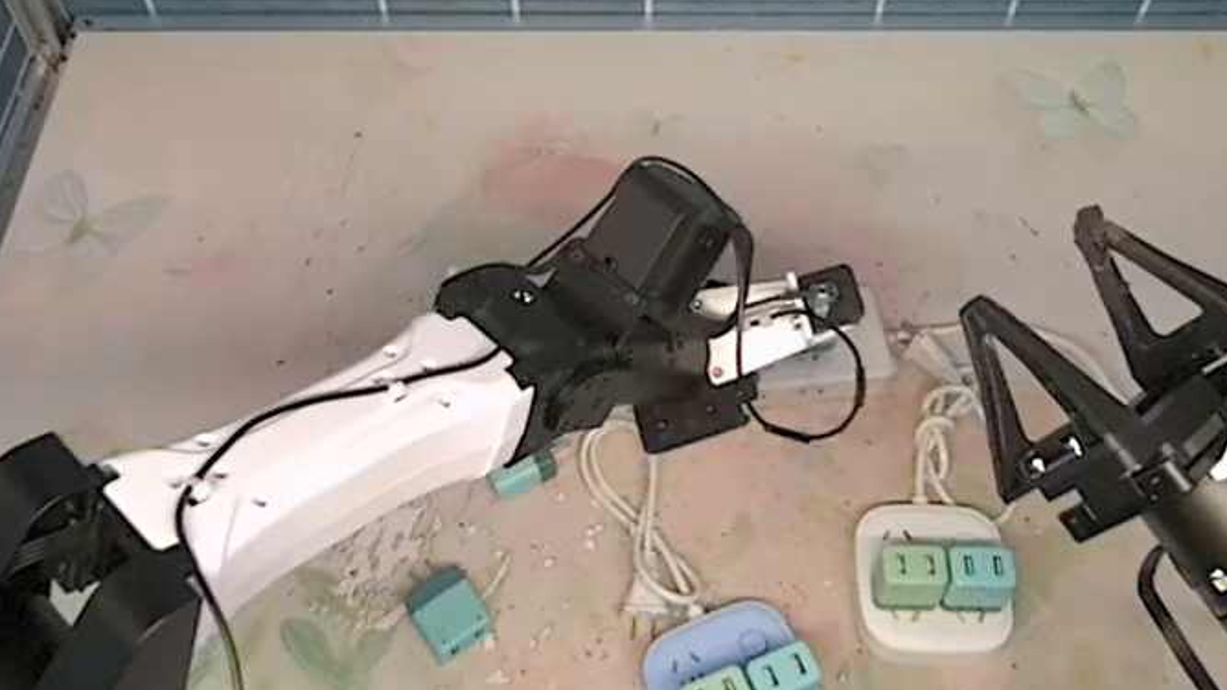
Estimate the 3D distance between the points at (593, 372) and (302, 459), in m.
0.15
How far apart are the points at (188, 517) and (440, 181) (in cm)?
65.0
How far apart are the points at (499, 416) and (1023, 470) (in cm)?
21.7
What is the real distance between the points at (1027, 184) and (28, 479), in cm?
87.2
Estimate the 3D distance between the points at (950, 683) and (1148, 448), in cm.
43.4
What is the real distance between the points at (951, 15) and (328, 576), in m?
0.74
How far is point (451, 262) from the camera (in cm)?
107.3
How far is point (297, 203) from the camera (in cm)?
111.2
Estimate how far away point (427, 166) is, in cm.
113.4
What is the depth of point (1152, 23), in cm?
128.1
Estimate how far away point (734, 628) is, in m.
0.86
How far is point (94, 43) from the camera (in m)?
1.24
